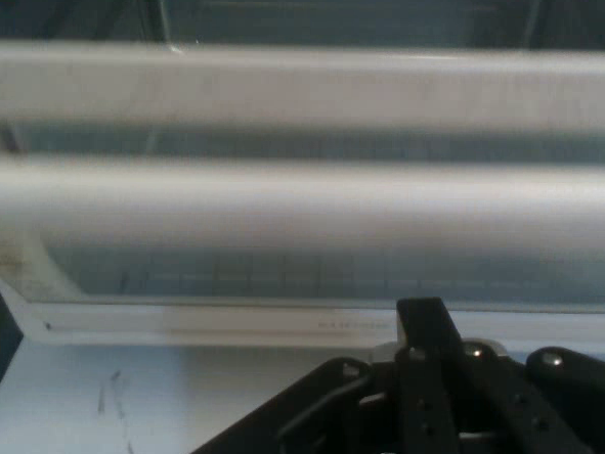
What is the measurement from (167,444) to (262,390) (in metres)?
0.07

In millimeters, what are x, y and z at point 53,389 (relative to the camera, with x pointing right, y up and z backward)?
(-162, -106, -409)

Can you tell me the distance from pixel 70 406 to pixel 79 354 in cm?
3.9

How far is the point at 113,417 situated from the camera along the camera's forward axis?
0.40 metres

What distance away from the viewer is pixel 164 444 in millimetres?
384

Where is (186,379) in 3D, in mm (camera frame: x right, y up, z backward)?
(-77, -102, -415)

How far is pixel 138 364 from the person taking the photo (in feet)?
1.38

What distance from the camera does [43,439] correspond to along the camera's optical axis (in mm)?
383

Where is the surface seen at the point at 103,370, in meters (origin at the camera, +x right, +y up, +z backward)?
(-0.133, -0.096, -0.419)

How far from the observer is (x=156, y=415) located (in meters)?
0.40

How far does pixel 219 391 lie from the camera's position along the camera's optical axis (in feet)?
1.34

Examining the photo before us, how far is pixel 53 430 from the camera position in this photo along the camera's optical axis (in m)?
0.39

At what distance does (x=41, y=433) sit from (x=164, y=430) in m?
0.07

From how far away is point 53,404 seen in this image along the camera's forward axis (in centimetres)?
40.1

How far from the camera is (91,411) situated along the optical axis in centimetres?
39.9

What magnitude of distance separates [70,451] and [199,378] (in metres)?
0.09

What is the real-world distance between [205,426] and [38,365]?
0.12 meters
